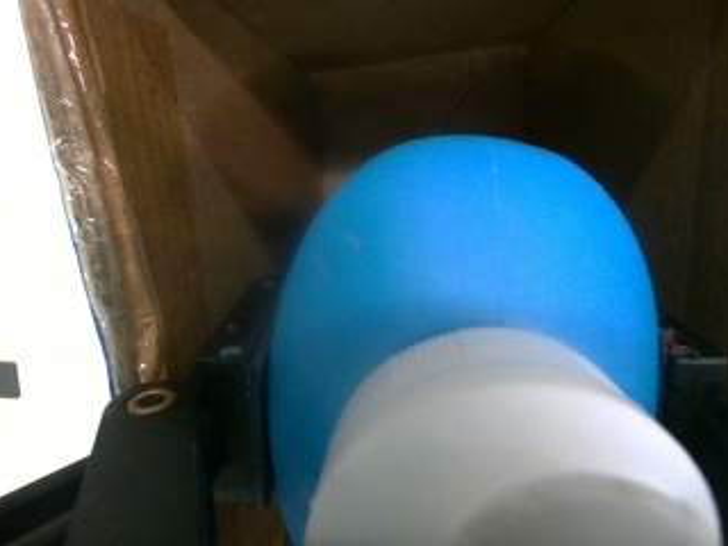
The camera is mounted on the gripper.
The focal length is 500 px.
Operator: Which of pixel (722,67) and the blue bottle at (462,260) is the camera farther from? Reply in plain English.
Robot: Probably pixel (722,67).
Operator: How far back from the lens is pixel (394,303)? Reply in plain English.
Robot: I'd say 2.7 inches.
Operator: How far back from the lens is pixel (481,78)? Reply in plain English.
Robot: Roughly 8.8 inches.
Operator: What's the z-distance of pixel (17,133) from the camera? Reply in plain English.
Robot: That's 9.7 inches.
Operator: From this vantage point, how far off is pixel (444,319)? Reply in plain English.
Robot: 2.7 inches or so.
